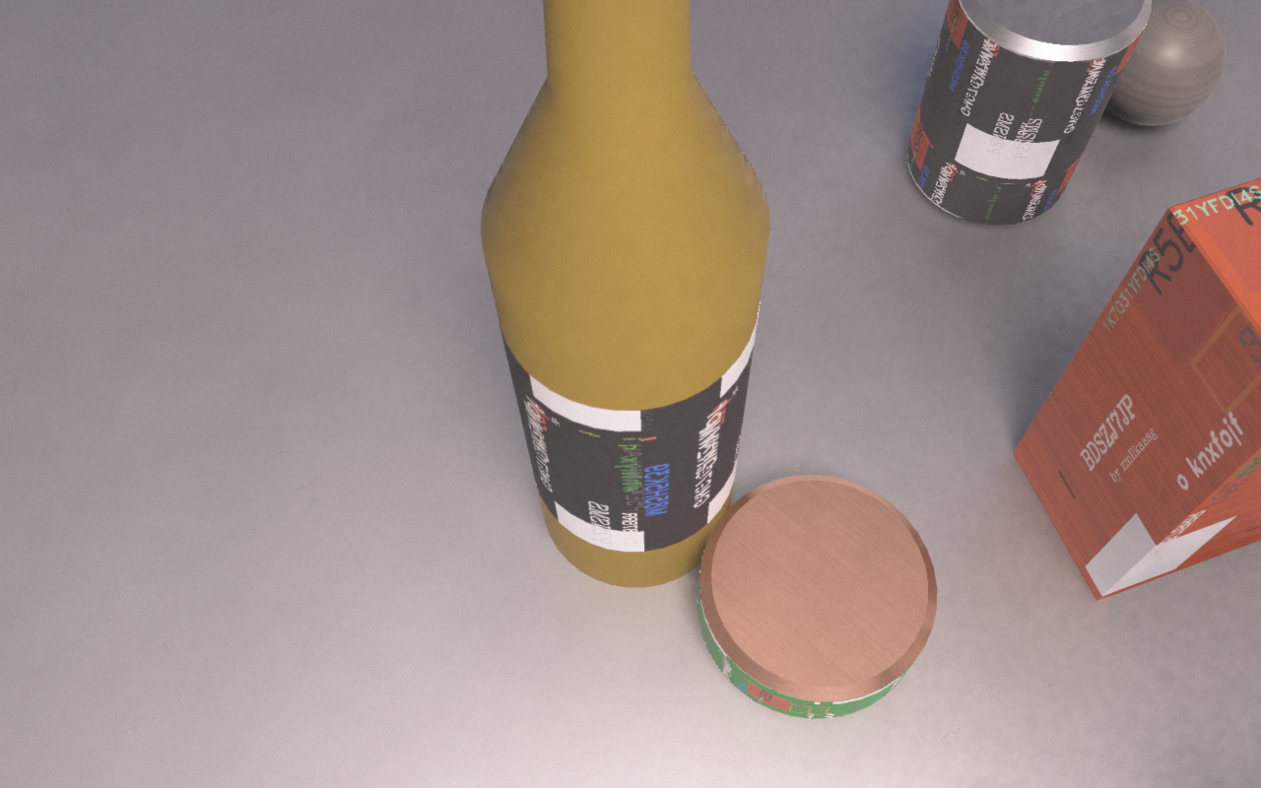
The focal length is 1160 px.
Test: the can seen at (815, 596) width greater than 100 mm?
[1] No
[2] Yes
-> 1
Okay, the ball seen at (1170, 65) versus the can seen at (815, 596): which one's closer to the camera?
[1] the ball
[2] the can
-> 2
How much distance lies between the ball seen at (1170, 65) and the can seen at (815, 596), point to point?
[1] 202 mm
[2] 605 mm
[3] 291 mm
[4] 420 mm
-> 3
